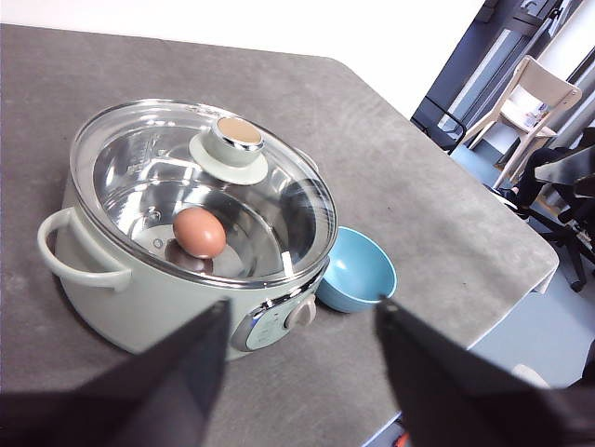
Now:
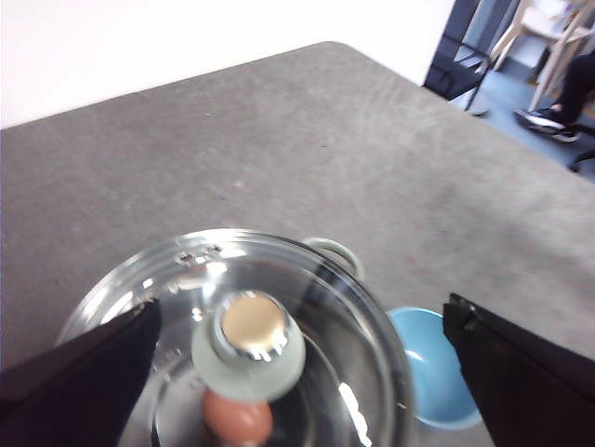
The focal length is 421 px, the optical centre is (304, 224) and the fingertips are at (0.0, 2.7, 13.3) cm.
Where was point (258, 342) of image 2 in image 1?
[239, 141]
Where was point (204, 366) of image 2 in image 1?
[197, 155]
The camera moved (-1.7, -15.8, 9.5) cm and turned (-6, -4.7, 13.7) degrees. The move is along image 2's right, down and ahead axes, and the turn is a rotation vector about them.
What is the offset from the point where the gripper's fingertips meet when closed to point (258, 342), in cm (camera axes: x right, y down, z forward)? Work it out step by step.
Match in image 1: (239, 141)
Lens distortion: small
With the camera's turn undone = (239, 141) rotated by (6, 4.7, -13.7) degrees = (249, 110)
Disparity in y = 110 − 342 = -232 px
Pixels from centre = 110 − 224 = -114 px
Depth = (focal length × move down − pixels from centre × move ahead) / disparity = (421 × (-15.8) − (-114) × 9.5) / (-232) = (-6651.8 − (-1083)) / (-232) = -5568.8 / (-232) = 24.0 cm
Right of the camera = (x − centre x) × depth / focal length = (258 − 304) × 24.0 / 421 = -2.6 cm
Down from the camera = (y − centre y) × depth / focal length = (342 − 224) × 24.0 / 421 = 6.7 cm
Offset = (right, down, depth) − fingertips = (-2.6, 6.7, 24.0) − (0.0, 2.7, 13.3) = (-2.6, 4.0, 10.7) cm
Between the fingers? no
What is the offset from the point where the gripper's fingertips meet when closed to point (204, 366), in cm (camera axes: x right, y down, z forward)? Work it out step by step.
Match in image 1: (197, 155)
Lens distortion: small
With the camera's turn undone = (197, 155) rotated by (6, 4.7, -13.7) degrees = (213, 134)
Disparity in y = 134 − 366 = -232 px
Pixels from centre = 134 − 224 = -90 px
Depth = (focal length × move down − pixels from centre × move ahead) / disparity = (421 × (-15.8) − (-90) × 9.5) / (-232) = (-6651.8 − (-855)) / (-232) = -5796.8 / (-232) = 25.0 cm
Right of the camera = (x − centre x) × depth / focal length = (204 − 304) × 25.0 / 421 = -5.9 cm
Down from the camera = (y − centre y) × depth / focal length = (366 − 224) × 25.0 / 421 = 8.4 cm
Offset = (right, down, depth) − fingertips = (-5.9, 8.4, 25.0) − (0.0, 2.7, 13.3) = (-5.9, 5.7, 11.7) cm
Between the fingers? no
